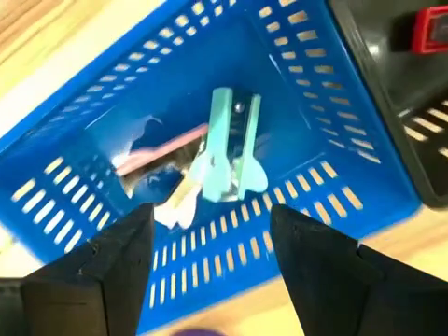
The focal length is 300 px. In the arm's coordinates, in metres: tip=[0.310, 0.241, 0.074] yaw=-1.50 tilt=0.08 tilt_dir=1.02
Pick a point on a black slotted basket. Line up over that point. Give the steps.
Black slotted basket: pixel (425, 87)
Where the gripper would land: (212, 183)
Offset right in the image ≈ 0.103 m
Offset up in the image ≈ 0.046 m
Image right, in the arm's axes = (cos(yaw), sin(yaw)) = (cos(-1.50), sin(-1.50)) = (0.071, -0.997)
Image up, in the arm's axes = (-sin(yaw), cos(yaw)) = (0.997, 0.071)
Move = offset right × image right + offset up × image up = 0.103 × (0.071, -0.997) + 0.046 × (0.997, 0.071) = (0.053, -0.099) m
Goal = tip + move = (0.310, 0.241) + (0.053, -0.099) = (0.363, 0.142) m
Length of the move = √(0.053² + (-0.099)²) = 0.112 m
Lined up before moving (within 0.02 m)? 0.112 ≥ 0.02, so no
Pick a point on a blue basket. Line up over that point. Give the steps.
Blue basket: pixel (261, 46)
Where the gripper would land: (212, 183)
Offset right in the image ≈ 0.023 m
Offset up in the image ≈ 0.066 m
Image right, in the arm's axes = (cos(yaw), sin(yaw)) = (cos(-1.50), sin(-1.50)) = (0.071, -0.997)
Image up, in the arm's axes = (-sin(yaw), cos(yaw)) = (0.997, 0.071)
Move = offset right × image right + offset up × image up = 0.023 × (0.071, -0.997) + 0.066 × (0.997, 0.071) = (0.067, -0.018) m
Goal = tip + move = (0.310, 0.241) + (0.067, -0.018) = (0.377, 0.223) m
Length of the move = √(0.067² + (-0.018)²) = 0.069 m
Lined up before moving (within 0.02 m)? 0.069 ≥ 0.02, so no
